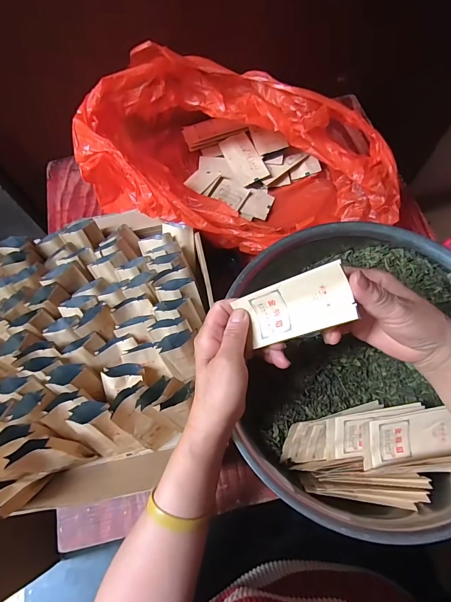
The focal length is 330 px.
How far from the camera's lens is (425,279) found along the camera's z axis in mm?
406

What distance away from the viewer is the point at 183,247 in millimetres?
467

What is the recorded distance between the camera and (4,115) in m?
0.576

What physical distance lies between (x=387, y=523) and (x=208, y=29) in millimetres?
860

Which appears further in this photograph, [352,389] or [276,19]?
[276,19]

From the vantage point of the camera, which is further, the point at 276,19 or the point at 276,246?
the point at 276,19

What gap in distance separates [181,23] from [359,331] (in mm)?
700

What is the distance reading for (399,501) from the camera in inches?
13.26

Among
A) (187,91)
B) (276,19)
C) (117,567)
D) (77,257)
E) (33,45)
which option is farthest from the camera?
(276,19)

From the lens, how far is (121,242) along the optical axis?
44.7 cm

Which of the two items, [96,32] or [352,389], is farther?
[96,32]

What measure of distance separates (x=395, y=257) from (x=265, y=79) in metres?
0.288

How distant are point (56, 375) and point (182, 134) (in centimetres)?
46.0

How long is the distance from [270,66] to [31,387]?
72.5 centimetres

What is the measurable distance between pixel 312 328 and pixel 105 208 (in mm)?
430

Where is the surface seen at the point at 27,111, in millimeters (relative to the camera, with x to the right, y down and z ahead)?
(-355, -341, 602)

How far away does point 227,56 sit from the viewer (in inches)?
27.51

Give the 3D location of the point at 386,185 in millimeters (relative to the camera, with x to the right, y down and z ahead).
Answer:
(217, -155, 450)

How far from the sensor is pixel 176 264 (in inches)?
16.74

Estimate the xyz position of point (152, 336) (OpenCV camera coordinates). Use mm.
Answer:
(-89, 43, 405)

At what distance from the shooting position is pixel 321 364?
16.66 inches

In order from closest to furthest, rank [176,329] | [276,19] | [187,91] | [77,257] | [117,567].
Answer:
[117,567] < [176,329] < [77,257] < [187,91] < [276,19]

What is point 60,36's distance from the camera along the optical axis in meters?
0.593
